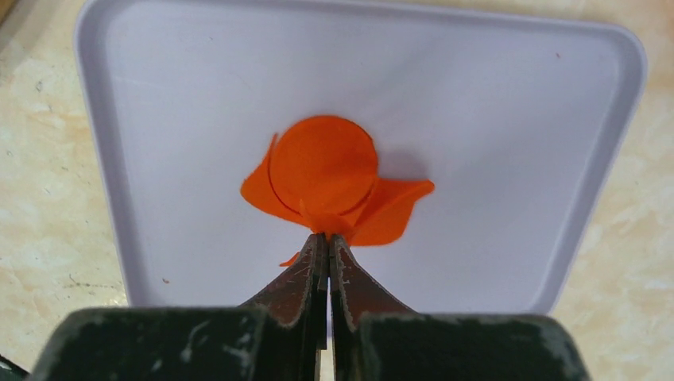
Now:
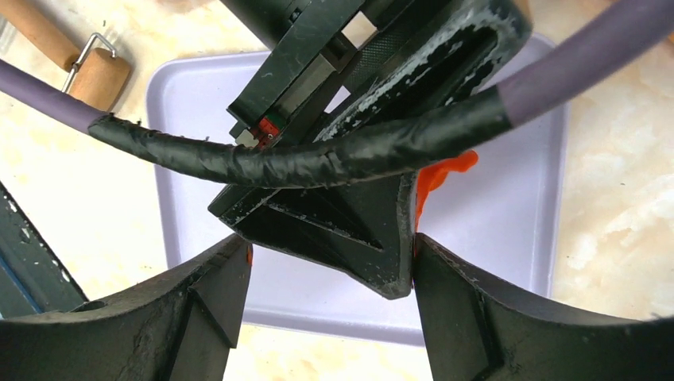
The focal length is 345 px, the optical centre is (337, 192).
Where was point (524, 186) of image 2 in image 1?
[563, 184]
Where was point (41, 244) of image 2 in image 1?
out of view
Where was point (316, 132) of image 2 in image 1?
moved
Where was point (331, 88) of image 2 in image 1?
moved
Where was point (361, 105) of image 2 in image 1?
moved
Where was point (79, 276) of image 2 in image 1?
out of view
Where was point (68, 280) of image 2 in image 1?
out of view
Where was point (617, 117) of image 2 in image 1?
[653, 123]
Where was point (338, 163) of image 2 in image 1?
moved
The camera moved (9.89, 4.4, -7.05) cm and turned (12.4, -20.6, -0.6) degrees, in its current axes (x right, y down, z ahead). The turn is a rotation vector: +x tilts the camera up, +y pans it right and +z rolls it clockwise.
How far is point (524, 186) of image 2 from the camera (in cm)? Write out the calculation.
Same point in image 1: (563, 184)
Lens distortion: small
Corrected for the turn = (563, 184) rotated by (-12.4, 20.6, 0.6) degrees = (819, 278)
Disparity in x = 819 − 524 = 295 px
Pixels from centre = 819 − 337 = 482 px
Depth = (focal length × move right − pixels from centre × move ahead) / disparity = (345 × 9.89 − 482 × (-7.05)) / 295 = (3412.05 − (-3398.1)) / 295 = 6810.15 / 295 = 23.1 cm
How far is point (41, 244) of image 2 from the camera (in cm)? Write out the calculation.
Same point in image 1: out of view, so can't triangulate
Depth by eye ≈ 36.3 cm
